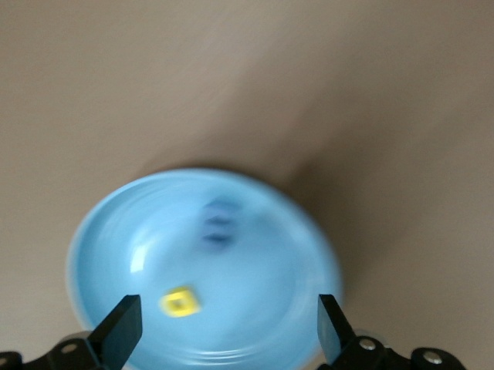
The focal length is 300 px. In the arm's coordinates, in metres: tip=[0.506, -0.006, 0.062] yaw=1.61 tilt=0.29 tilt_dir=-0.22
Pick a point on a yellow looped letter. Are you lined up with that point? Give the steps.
Yellow looped letter: at (180, 301)
Going straight down, the gripper lands at: (242, 238)
Error right in the image ≈ -0.053 m
Error up in the image ≈ -0.058 m
Image right, in the arm's axes = (cos(yaw), sin(yaw)) = (cos(1.61), sin(1.61)) = (-0.039, 0.999)
Image up, in the arm's axes = (-sin(yaw), cos(yaw)) = (-0.999, -0.039)
Move = error right × image right + error up × image up = -0.053 × (-0.039, 0.999) + (-0.058) × (-0.999, -0.039) = (0.060, -0.051) m
Goal = tip + move = (0.506, -0.006) + (0.060, -0.051) = (0.566, -0.057) m
Distance to move = √(0.060² + (-0.051)²) = 0.079 m
Lined up (within 0.02 m)? 0.079 ≥ 0.02, so no
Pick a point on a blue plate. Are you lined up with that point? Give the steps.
Blue plate: at (107, 231)
Going straight down, the gripper lands at: (242, 238)
Error right in the image ≈ -0.102 m
Error up in the image ≈ 0.008 m
Image right, in the arm's axes = (cos(yaw), sin(yaw)) = (cos(1.61), sin(1.61)) = (-0.039, 0.999)
Image up, in the arm's axes = (-sin(yaw), cos(yaw)) = (-0.999, -0.039)
Move = error right × image right + error up × image up = -0.102 × (-0.039, 0.999) + 0.008 × (-0.999, -0.039) = (-0.004, -0.102) m
Goal = tip + move = (0.506, -0.006) + (-0.004, -0.102) = (0.502, -0.108) m
Distance to move = √((-0.004)² + (-0.102)²) = 0.102 m
Lined up (within 0.02 m)? 0.102 ≥ 0.02, so no
